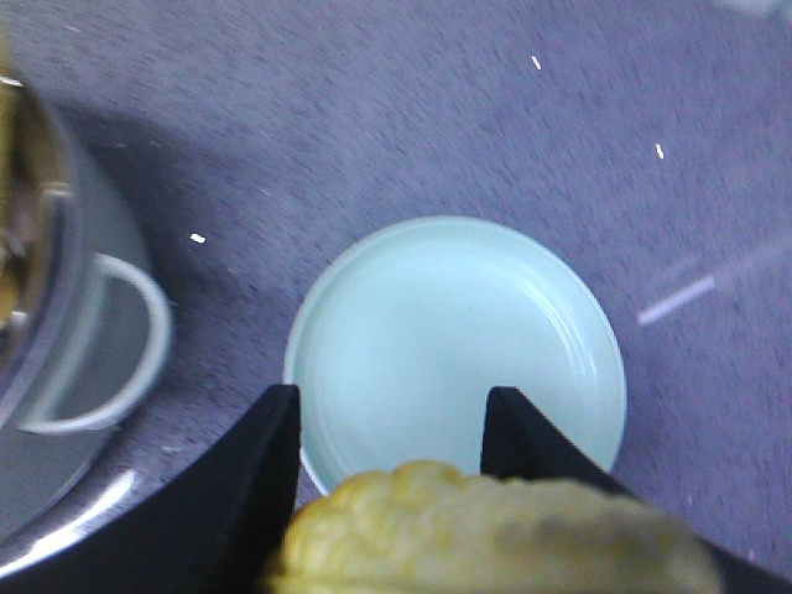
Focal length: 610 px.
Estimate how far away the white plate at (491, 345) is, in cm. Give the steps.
Physical span ≈ 19.8 cm
Edge pixels: (286, 362), (613, 336)
Apparent span = √((613 − 286)² + (362 − 336)²) = 328 px
Distance = focal length × physical span / apparent span = 610 × 19.8 / 328 = 36.8 cm
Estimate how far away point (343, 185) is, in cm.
41.8
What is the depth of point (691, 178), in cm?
45.9
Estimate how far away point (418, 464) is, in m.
0.088
